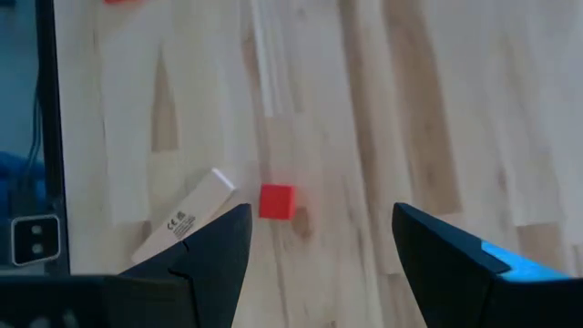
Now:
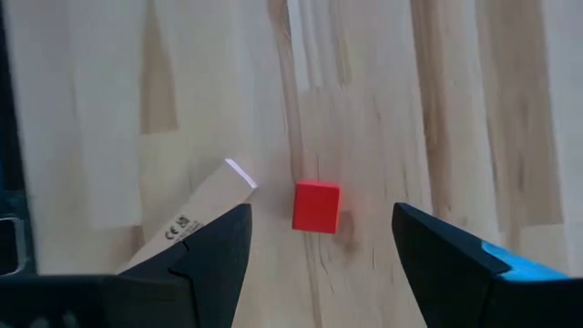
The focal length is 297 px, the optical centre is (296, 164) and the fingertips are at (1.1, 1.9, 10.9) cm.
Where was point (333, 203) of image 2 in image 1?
[287, 197]
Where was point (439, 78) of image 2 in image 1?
[367, 110]
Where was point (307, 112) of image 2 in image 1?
[272, 133]
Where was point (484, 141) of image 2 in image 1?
[402, 154]
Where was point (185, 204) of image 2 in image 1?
[182, 203]
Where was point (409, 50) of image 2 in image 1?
[345, 90]
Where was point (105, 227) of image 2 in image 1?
[121, 222]
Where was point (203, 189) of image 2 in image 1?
[196, 192]
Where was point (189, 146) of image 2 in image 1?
[186, 160]
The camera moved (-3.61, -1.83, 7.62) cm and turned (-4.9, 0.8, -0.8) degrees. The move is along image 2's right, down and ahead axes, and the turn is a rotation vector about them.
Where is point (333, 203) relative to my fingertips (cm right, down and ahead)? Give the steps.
Same point in image 1: (287, 197)
Lens distortion: small
Corrected for the turn = (287, 197) rotated by (4.9, -0.8, 0.8) degrees = (283, 171)
Disparity in x = 283 - 333 = -50 px
Pixels from centre = 283 - 296 = -13 px
Depth = (focal length * move right - pixels from centre * move ahead) / disparity = (297 * (-3.61) - (-13) * 7.62) / (-50) = (-1072.17 - (-99.06)) / (-50) = -973.11 / (-50) = 19.5 cm
Right of the camera = (x - centre x) * depth / focal length = (333 - 296) * 19.5 / 297 = 2.4 cm
Down from the camera = (y - centre y) * depth / focal length = (203 - 164) * 19.5 / 297 = 2.6 cm
Offset = (right, down, depth) - fingertips = (2.4, 2.6, 19.5) - (1.1, 1.9, 10.9) = (1.3, 0.7, 8.6) cm
Between the fingers? no
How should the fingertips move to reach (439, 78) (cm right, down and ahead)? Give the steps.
Same point in image 1: (367, 110)
Lens distortion: small
Corrected for the turn = (367, 110) rotated by (4.9, -0.8, 0.8) degrees = (365, 84)
Disparity in x = 365 - 439 = -74 px
Pixels from centre = 365 - 296 = 69 px
Depth = (focal length * move right - pixels from centre * move ahead) / disparity = (297 * (-3.61) - 69 * 7.62) / (-74) = (-1072.17 - 525.78) / (-74) = -1597.95 / (-74) = 21.6 cm
Right of the camera = (x - centre x) * depth / focal length = (439 - 296) * 21.6 / 297 = 10.4 cm
Down from the camera = (y - centre y) * depth / focal length = (78 - 164) * 21.6 / 297 = -6.3 cm
Offset = (right, down, depth) - fingertips = (10.4, -6.3, 21.6) - (1.1, 1.9, 10.9) = (9.3, -8.2, 10.7) cm
Between the fingers? no
